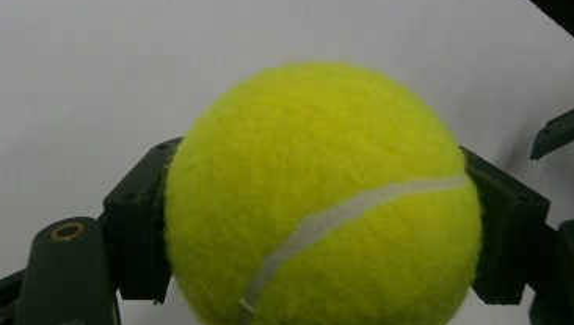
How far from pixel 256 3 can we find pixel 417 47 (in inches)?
5.26

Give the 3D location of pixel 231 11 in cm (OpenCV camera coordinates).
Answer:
(-3.7, -10.0, 22.3)

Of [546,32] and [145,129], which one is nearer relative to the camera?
[145,129]

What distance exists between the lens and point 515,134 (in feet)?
0.92

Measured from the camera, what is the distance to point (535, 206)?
70 mm

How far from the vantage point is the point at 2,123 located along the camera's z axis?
0.507 ft

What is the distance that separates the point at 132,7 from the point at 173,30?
0.091ft

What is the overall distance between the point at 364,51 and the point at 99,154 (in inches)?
7.54

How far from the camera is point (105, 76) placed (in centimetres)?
17.9

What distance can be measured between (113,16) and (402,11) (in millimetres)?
220

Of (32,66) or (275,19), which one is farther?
(275,19)

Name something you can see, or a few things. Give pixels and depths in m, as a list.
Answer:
- ball (322,209): 0.045 m

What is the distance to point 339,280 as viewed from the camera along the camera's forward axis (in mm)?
46

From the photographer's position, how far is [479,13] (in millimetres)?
318

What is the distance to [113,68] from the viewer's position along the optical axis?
7.18 inches

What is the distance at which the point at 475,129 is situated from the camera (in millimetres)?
267

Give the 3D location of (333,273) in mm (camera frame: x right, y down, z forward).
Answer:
(6, 15, 46)

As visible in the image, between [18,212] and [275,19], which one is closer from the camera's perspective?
[18,212]
